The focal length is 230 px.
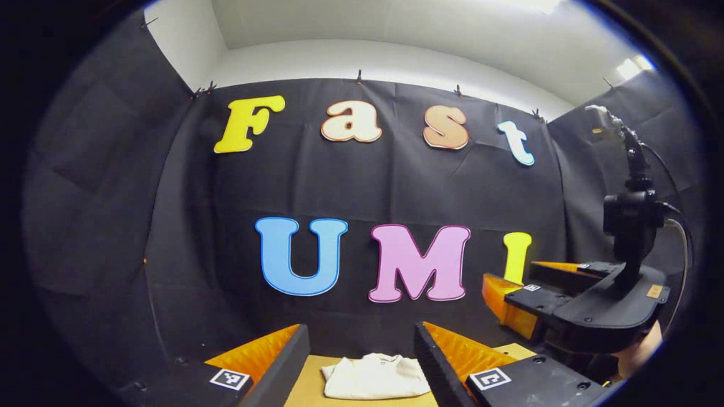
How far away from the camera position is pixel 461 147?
2.740ft

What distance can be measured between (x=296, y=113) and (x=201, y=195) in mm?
561

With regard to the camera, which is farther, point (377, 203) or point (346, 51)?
point (346, 51)

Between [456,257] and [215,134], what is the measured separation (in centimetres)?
117.3

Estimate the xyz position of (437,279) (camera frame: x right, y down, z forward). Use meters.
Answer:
(0.261, 0.292, 0.720)

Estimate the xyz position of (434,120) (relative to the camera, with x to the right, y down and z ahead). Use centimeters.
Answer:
(30.0, -40.2, 87.0)

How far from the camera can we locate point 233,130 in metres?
0.859

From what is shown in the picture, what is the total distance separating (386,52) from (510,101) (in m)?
0.847

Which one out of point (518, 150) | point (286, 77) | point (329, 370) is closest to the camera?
point (329, 370)

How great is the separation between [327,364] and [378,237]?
0.601 metres

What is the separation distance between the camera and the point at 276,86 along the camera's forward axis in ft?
3.124

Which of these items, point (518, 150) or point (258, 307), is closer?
point (258, 307)

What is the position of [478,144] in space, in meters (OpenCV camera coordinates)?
(0.482, -0.289, 0.844)

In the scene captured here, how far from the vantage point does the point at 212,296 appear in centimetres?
71.4

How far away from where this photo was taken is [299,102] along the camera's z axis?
911 millimetres

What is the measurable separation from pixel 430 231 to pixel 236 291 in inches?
30.45

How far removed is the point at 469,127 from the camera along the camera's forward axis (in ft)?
2.844

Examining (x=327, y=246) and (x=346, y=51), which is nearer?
(x=327, y=246)

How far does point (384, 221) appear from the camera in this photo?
2.513 feet

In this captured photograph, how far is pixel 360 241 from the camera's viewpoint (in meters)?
0.755

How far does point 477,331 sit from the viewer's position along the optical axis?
0.683 meters

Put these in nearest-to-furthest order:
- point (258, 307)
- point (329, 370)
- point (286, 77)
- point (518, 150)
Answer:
point (329, 370) → point (258, 307) → point (518, 150) → point (286, 77)

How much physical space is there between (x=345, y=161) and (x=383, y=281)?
502mm
